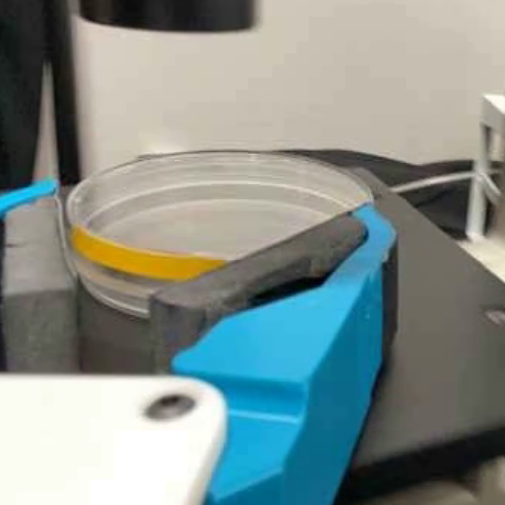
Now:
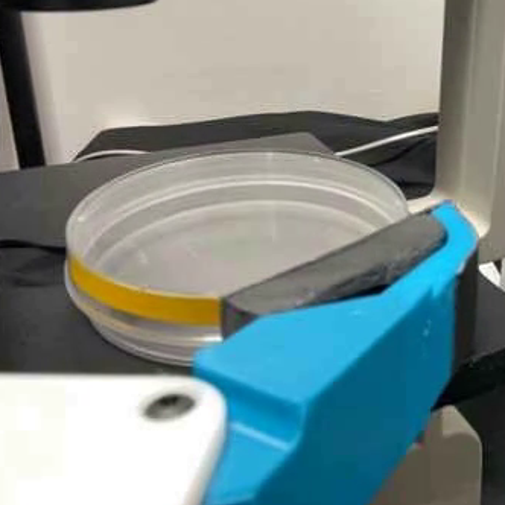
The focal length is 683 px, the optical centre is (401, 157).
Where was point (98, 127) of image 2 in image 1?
[136, 151]
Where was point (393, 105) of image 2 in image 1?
[427, 149]
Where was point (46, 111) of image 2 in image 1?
[88, 132]
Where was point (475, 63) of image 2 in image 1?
out of view
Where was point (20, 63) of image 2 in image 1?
[68, 83]
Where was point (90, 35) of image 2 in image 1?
[139, 61]
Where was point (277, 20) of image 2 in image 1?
[321, 58]
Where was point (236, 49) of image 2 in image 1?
[278, 83]
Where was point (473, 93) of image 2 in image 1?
out of view
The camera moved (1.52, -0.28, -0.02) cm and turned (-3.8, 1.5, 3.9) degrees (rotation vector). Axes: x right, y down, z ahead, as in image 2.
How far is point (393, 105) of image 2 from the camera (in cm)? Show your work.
Same point in image 1: (427, 149)
Lens distortion: small
Without the rotation = (427, 149) rotated by (3.8, -1.5, -3.9) degrees = (407, 102)
Parallax in x = 407 − 393 = 14 px
Pixels from centre = 407 − 401 = 6 px
Depth = (focal length × move right − pixels from centre × move ahead) / parallax = (683 × 1.52 − 6 × (-0.02)) / 14 = (1038.16 − (-0.12)) / 14 = 1038.28 / 14 = 74.2 cm
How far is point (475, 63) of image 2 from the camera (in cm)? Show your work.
Same point in image 1: out of view, so can't triangulate
Depth by eye ≈ 22.2 cm
